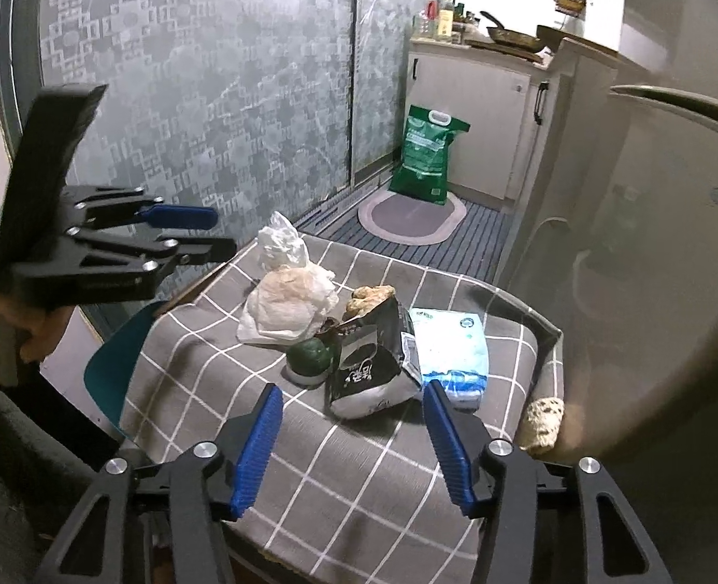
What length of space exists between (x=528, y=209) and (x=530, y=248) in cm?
7.1

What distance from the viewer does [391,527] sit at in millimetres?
140

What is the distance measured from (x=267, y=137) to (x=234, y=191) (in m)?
0.162

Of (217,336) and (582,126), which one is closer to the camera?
(217,336)

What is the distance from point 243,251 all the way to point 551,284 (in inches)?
16.35

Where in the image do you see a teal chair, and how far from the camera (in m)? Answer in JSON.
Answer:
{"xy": [115, 352], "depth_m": 0.428}

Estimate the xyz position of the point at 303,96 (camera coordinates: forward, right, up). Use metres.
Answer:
(0.753, -0.149, 0.542)

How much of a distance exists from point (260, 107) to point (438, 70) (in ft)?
2.976

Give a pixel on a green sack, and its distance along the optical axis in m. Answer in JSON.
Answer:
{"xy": [426, 157], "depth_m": 1.288}

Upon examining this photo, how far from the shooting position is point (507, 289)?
59.6cm

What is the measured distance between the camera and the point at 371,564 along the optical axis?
134mm

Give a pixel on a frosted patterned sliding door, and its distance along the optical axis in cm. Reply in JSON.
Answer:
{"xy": [208, 100], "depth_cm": 50.9}

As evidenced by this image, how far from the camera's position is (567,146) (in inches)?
15.23

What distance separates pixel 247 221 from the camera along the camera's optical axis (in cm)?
77.7

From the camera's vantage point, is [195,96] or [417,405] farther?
[195,96]

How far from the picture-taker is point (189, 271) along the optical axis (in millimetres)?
659

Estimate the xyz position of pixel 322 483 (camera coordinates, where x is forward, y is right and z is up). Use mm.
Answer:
(157, -20, -109)

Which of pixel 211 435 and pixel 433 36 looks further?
pixel 433 36

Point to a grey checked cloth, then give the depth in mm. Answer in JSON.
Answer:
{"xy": [353, 473], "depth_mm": 157}

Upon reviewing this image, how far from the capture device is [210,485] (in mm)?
60

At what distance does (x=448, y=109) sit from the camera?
120.3cm

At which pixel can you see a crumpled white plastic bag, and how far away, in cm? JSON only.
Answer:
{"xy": [277, 245], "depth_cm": 24.7}

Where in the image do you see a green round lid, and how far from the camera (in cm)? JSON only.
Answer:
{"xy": [309, 356], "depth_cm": 20.2}
